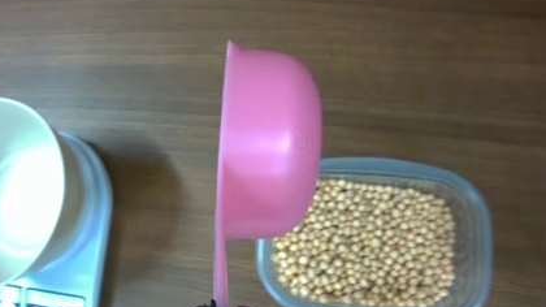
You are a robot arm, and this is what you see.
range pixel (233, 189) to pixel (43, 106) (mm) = 417
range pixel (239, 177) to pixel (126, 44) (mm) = 387
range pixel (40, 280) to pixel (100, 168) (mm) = 124
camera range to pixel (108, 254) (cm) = 40.5
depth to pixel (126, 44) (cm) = 45.9
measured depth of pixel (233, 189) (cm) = 12.8
